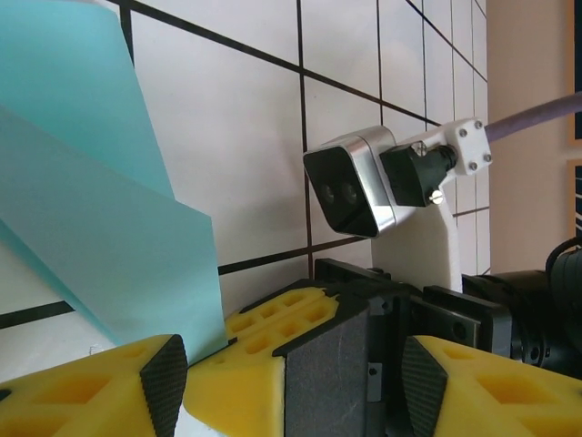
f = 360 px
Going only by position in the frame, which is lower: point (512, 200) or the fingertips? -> The fingertips.
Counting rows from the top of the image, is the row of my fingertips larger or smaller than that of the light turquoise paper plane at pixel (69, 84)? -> Larger.
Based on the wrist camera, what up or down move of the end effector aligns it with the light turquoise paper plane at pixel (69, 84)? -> 0.061 m up.
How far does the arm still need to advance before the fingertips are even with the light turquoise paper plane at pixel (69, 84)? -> Roughly 0.047 m.
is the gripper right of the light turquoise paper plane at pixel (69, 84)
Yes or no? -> Yes.
